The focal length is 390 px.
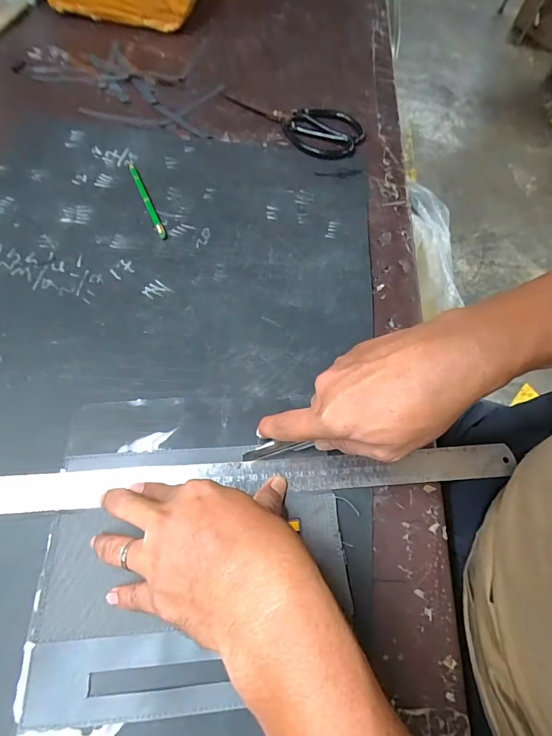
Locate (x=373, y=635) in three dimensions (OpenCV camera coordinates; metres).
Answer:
(0.069, 0.190, 0.278)

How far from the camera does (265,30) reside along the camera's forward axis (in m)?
0.688

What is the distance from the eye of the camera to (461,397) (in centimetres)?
22.8

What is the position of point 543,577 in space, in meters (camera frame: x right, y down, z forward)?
(0.170, 0.133, 0.248)

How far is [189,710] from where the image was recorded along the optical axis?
253mm

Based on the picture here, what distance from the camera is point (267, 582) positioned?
191 millimetres

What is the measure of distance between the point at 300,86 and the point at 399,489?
0.660m

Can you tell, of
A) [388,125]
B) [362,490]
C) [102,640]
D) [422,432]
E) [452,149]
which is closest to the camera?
[422,432]

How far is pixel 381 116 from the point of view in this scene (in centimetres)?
59.7

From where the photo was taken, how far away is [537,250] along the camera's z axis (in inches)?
65.45

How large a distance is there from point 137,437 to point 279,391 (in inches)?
5.21

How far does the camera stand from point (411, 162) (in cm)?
191.5

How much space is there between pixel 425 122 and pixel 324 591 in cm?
246.9

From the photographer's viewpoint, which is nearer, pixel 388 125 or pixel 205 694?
pixel 205 694

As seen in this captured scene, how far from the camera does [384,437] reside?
24.7cm

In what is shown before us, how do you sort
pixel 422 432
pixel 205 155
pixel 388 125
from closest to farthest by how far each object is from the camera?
1. pixel 422 432
2. pixel 205 155
3. pixel 388 125

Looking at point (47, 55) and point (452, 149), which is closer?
point (47, 55)

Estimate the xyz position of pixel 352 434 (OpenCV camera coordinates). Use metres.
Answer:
(0.050, 0.044, 0.255)

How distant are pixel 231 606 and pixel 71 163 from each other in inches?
22.00

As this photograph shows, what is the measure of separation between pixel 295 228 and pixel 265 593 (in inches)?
15.46

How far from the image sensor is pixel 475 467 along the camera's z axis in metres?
0.341

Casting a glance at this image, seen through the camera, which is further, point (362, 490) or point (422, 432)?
point (362, 490)

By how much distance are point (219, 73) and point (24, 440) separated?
1.990 ft
